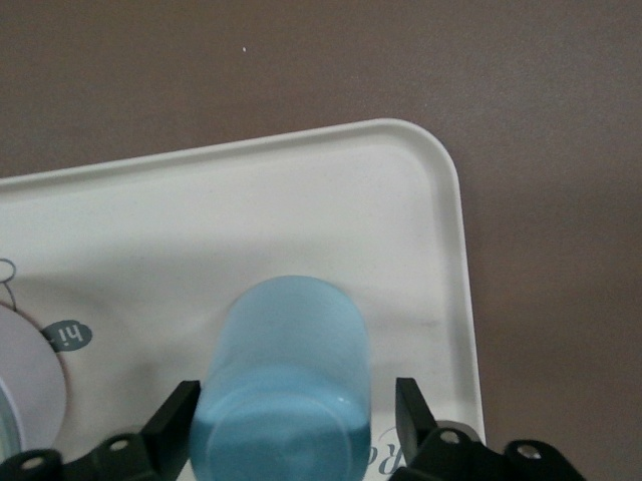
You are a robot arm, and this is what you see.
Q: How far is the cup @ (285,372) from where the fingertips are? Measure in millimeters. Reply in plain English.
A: That's about 52 millimeters.
